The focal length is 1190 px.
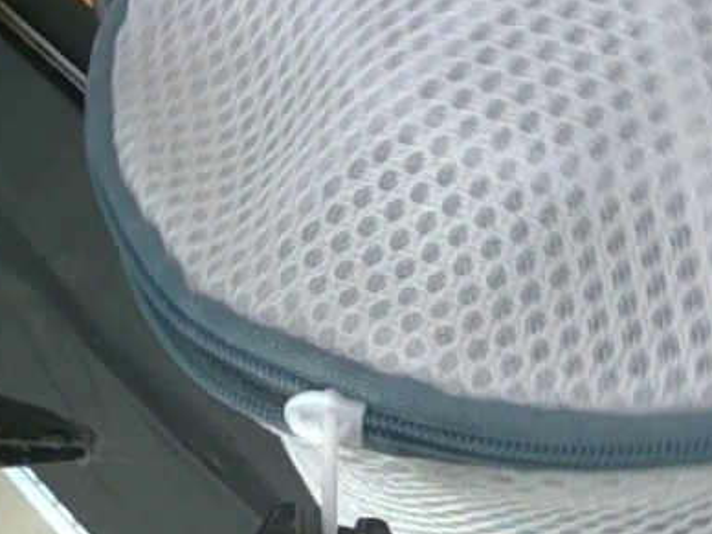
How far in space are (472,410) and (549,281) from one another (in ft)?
0.060

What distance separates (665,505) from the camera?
0.149m

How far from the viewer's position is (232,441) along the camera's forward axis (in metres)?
0.361

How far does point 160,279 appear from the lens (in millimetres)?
161

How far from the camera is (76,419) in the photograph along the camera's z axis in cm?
39.7

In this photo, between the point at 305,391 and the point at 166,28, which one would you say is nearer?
the point at 305,391

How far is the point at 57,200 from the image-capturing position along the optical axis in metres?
0.397

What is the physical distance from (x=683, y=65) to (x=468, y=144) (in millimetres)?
28

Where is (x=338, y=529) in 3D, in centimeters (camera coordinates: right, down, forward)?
(-0.2, 2.9, 12.9)

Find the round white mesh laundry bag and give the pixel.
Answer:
(670, 35)

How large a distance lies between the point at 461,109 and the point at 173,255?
4.3 cm

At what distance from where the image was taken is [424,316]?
0.482 feet

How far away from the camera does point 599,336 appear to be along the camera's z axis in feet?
0.468

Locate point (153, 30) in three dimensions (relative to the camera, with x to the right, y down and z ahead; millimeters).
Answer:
(-30, -34, 178)

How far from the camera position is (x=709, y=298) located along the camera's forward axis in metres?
0.142

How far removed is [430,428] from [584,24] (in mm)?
55
